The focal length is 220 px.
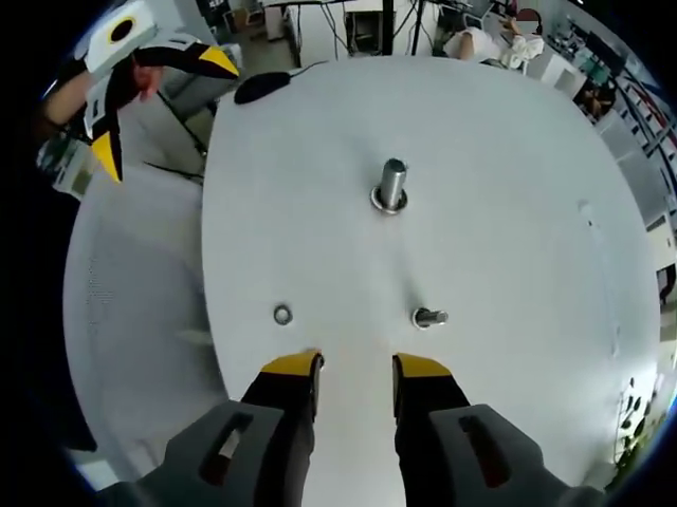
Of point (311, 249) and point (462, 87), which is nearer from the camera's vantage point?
point (311, 249)

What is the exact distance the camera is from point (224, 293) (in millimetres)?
212

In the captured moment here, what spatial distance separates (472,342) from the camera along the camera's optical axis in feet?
0.60

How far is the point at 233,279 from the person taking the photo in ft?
0.71

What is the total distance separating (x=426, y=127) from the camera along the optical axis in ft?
0.86

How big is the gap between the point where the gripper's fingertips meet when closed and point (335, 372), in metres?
0.07

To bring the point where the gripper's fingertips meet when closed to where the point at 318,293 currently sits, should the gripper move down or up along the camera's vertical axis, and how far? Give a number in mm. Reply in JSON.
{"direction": "up", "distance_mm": 30}

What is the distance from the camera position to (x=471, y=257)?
20.8 centimetres

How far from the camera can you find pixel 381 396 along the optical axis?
6.97 inches

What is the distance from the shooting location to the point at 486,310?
0.19 meters

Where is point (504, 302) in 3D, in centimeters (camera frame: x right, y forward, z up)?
(16.7, 19.2, -4.6)

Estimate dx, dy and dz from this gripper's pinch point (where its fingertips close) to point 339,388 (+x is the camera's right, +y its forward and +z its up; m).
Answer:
(-0.011, 0.056, -0.057)

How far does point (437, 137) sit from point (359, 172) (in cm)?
12.8

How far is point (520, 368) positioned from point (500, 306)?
8.0 cm

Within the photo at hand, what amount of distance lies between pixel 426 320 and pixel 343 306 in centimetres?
7.6

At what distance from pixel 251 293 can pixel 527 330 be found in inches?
11.92

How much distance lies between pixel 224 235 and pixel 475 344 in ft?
0.96

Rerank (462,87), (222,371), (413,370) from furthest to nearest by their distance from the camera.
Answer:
(462,87) → (222,371) → (413,370)

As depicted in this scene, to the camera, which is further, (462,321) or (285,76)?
(285,76)

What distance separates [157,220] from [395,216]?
28.3 centimetres

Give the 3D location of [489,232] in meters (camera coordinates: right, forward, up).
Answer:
(0.160, 0.214, 0.029)

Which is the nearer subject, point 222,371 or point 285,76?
point 222,371

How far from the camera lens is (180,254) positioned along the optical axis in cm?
22.8

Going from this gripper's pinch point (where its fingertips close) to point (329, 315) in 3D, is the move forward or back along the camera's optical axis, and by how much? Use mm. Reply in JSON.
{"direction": "forward", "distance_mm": 76}

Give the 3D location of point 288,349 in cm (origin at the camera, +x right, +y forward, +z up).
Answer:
(-5.4, 19.4, -8.5)

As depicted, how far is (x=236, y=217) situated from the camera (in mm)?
237

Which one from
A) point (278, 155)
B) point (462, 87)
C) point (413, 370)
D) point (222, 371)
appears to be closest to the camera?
point (413, 370)
